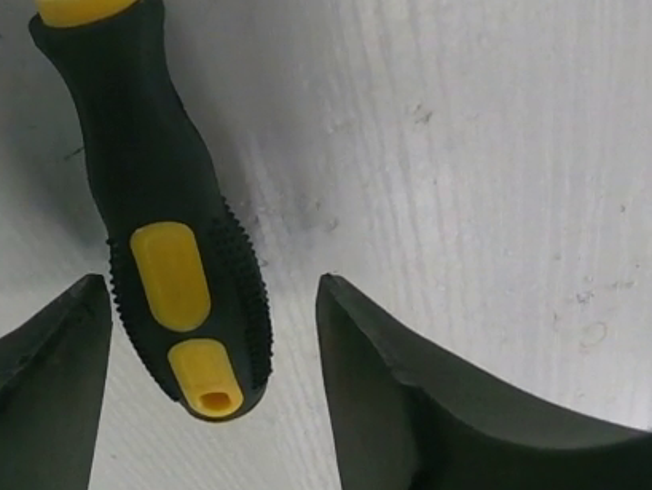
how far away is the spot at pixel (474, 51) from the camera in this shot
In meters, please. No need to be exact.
0.13 m.
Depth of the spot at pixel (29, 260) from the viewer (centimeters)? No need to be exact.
15 cm.
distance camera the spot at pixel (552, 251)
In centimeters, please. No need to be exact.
18 cm.
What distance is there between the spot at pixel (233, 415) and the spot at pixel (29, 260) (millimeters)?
57 mm.
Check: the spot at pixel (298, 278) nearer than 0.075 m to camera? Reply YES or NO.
NO.
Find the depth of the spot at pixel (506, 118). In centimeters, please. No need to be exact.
15 cm.
